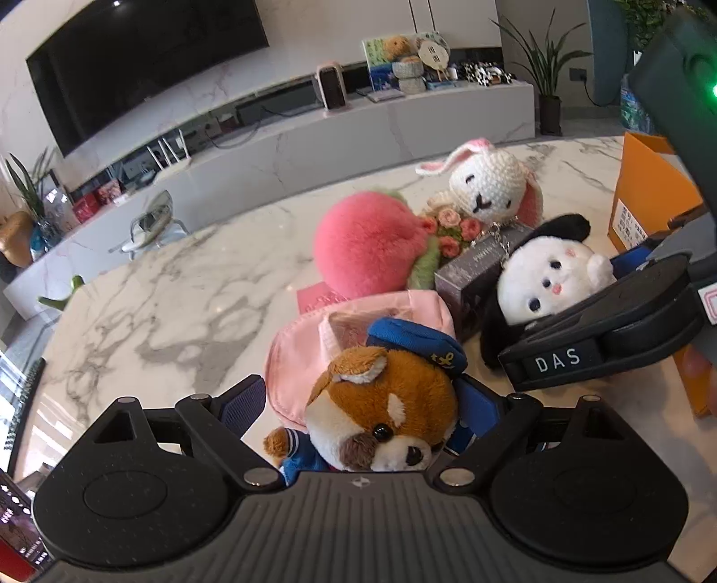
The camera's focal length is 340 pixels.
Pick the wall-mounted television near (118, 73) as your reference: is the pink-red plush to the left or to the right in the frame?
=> right
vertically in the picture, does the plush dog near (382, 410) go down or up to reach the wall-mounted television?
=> up
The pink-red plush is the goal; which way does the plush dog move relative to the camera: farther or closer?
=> farther
